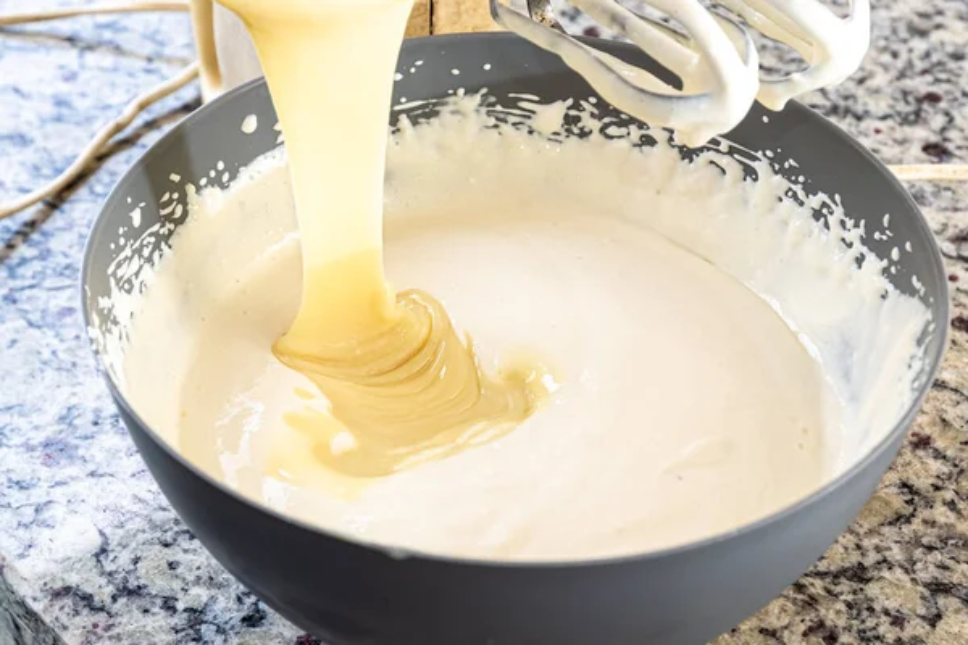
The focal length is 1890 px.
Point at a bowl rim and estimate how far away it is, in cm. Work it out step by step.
Pixel: (583, 561)
Edge pixels: (86, 329), (925, 394)
Size in the image = √((925 − 86)² + (394 − 329)²) = 842 px
True size ≈ 24.0 cm
Distance = focal length × true size / size in the image = 1890 × 24.0 / 842 = 53.9 cm
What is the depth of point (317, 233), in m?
0.69
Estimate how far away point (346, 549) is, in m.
0.52
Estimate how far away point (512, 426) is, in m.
0.68
